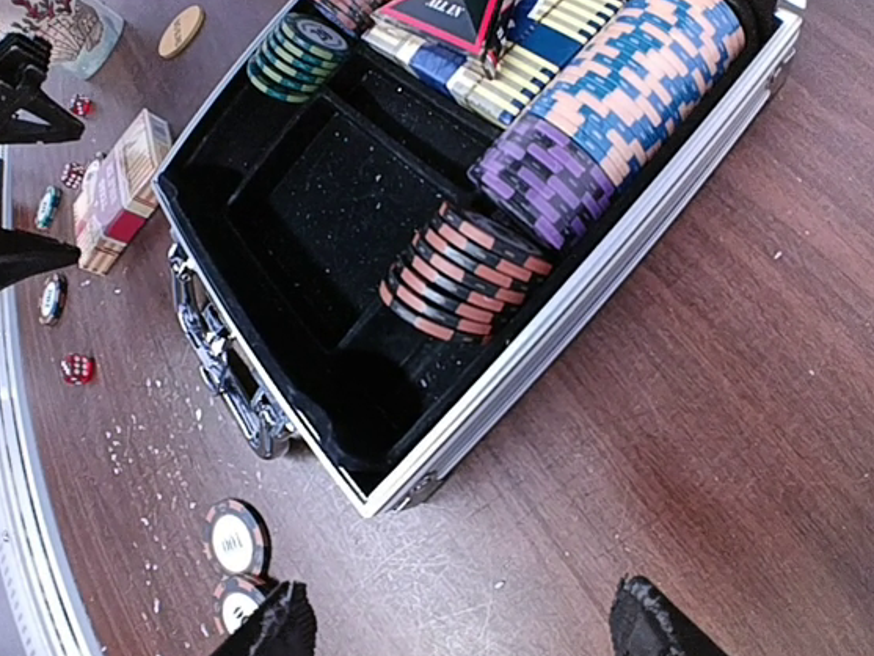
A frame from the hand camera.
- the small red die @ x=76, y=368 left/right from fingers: left: 0.243 m
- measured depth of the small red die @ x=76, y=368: 0.279 m
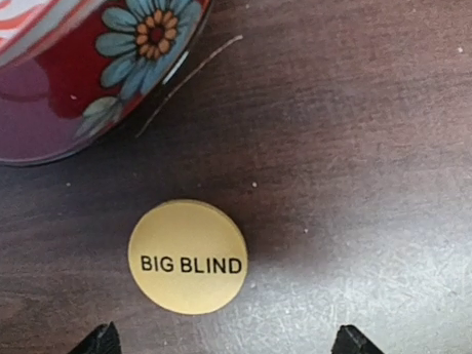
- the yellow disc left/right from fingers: left: 0.015 m
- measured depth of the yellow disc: 0.128 m
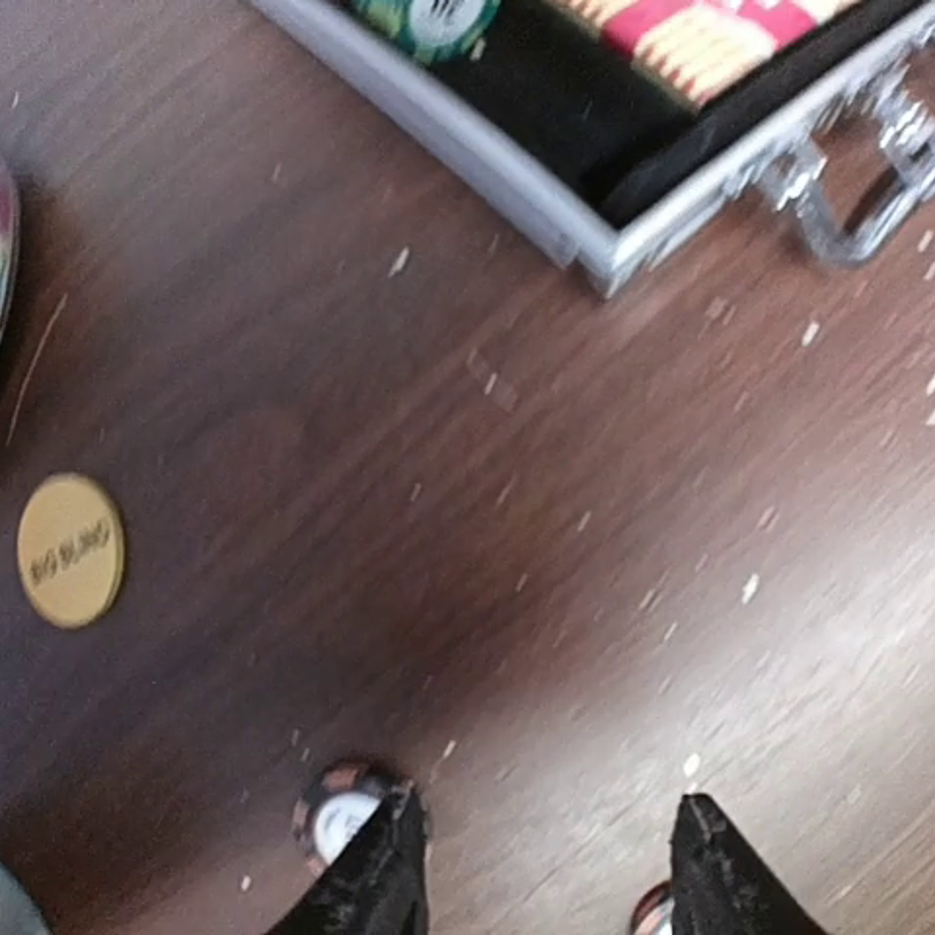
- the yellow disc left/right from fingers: left: 0.152 m
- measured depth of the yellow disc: 0.173 m
